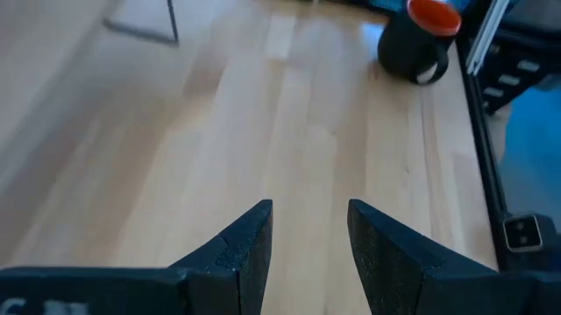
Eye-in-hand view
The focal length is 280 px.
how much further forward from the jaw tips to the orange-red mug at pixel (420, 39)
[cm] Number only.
35.9

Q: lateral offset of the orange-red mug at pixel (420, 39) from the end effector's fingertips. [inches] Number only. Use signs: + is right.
+7.6

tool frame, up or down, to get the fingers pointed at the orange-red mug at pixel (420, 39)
up

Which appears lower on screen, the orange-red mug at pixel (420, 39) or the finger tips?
the finger tips

